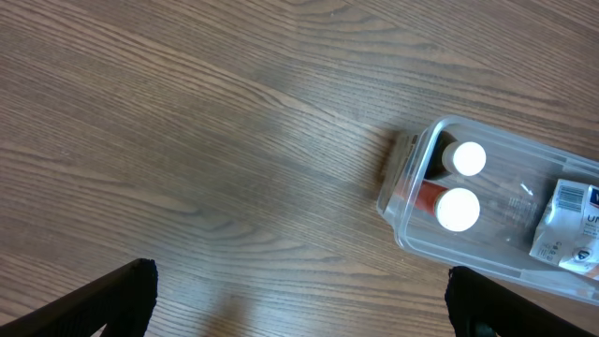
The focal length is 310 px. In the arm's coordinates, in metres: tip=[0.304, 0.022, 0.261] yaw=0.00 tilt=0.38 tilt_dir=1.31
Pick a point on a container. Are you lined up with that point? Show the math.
Container: at (512, 186)
Spot straight below the gripper: (277, 176)
Error right in the image ≈ 0.302 m
Error up in the image ≈ -0.014 m
Image right, in the arm's axes = (cos(yaw), sin(yaw)) = (cos(0.00), sin(0.00)) = (1.000, 0.000)
Image up, in the arm's axes = (-sin(yaw), cos(yaw)) = (0.000, 1.000)
Move = error right * image right + error up * image up = 0.302 * (1.000, 0.000) + (-0.014) * (0.000, 1.000) = (0.302, -0.014) m
Target = tip + move = (0.304, 0.022) + (0.302, -0.014) = (0.606, 0.008) m
Length of the move = sqrt(0.302^2 + (-0.014)^2) = 0.302 m
Lined up (within 0.02 m)? 0.302 >= 0.02, so no
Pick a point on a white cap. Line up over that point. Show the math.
White cap: at (456, 206)
Spot straight below the gripper: (277, 176)
Error right in the image ≈ 0.134 m
Error up in the image ≈ -0.007 m
Image right, in the arm's axes = (cos(yaw), sin(yaw)) = (cos(0.00), sin(0.00)) = (1.000, 0.000)
Image up, in the arm's axes = (-sin(yaw), cos(yaw)) = (0.000, 1.000)
Move = error right * image right + error up * image up = 0.134 * (1.000, 0.000) + (-0.007) * (0.000, 1.000) = (0.134, -0.007) m
Target = tip + move = (0.304, 0.022) + (0.134, -0.007) = (0.438, 0.015) m
Length of the move = sqrt(0.134^2 + (-0.007)^2) = 0.134 m
Lined up already (within 0.02 m)? 0.134 >= 0.02, so no
